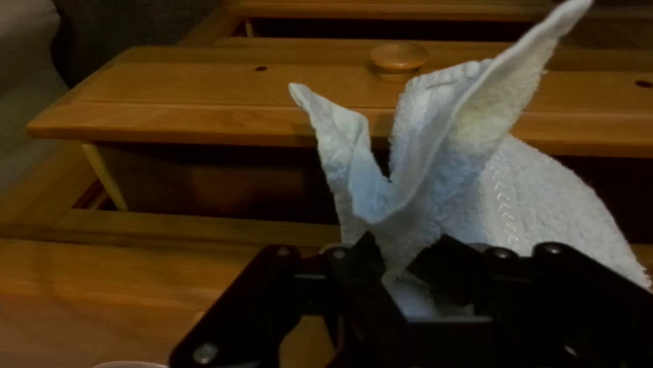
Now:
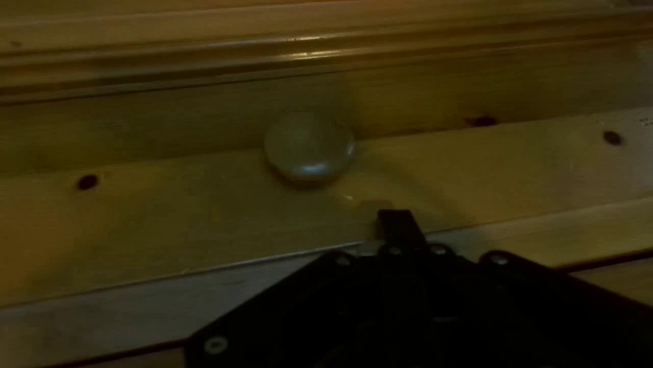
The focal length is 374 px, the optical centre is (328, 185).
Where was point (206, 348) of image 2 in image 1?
on the gripper
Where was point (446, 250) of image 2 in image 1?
on the gripper
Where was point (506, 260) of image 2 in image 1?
on the gripper
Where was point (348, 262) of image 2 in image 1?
on the gripper
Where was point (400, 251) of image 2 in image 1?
on the gripper
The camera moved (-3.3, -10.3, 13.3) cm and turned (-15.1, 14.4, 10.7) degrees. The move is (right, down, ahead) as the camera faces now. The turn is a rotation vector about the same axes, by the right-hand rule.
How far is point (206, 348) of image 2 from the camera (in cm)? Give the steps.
Same point in image 1: it moves with the camera, so can't triangulate
Estimated depth ≈ 8.4 cm
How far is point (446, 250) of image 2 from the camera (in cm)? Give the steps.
Same point in image 1: it moves with the camera, so can't triangulate
Estimated depth ≈ 12.8 cm
